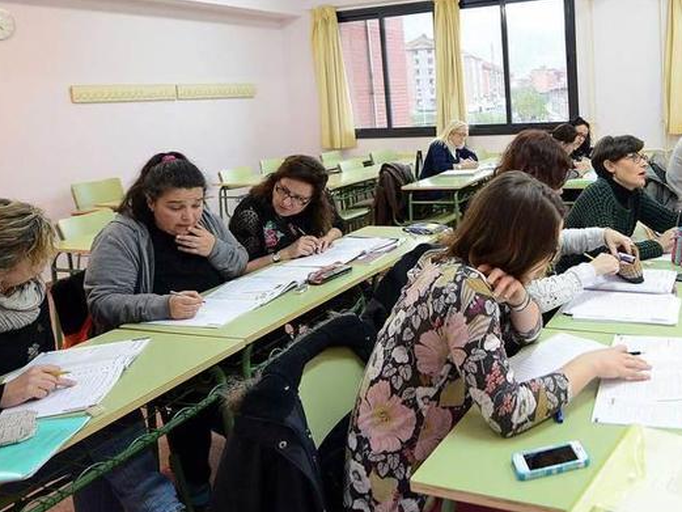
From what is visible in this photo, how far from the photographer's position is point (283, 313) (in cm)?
218

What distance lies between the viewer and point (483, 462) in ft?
3.92

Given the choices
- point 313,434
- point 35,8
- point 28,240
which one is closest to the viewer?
point 313,434

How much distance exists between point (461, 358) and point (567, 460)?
0.25 m

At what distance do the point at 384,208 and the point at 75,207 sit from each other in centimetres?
279

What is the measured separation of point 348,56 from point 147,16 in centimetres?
242

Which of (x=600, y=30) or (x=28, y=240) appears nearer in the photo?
(x=28, y=240)

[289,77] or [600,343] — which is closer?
[600,343]

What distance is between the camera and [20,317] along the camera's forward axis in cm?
183

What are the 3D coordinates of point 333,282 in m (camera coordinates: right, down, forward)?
(-0.02, 0.09, 2.50)

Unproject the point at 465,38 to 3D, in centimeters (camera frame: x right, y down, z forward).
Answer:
(135, -236, 758)

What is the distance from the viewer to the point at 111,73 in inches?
259

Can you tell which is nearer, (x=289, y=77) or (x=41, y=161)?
(x=41, y=161)

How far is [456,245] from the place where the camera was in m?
1.45

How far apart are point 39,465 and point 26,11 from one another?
5456 mm

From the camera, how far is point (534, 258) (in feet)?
4.55

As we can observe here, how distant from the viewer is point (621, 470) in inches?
43.9

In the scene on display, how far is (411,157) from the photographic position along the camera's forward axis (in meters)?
7.99

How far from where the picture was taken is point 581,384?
1.36m

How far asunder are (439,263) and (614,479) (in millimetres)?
518

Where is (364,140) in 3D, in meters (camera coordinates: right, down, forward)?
(0.29, -1.37, 8.42)

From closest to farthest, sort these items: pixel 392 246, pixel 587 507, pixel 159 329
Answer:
pixel 587 507 < pixel 159 329 < pixel 392 246

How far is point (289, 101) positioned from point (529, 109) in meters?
2.95
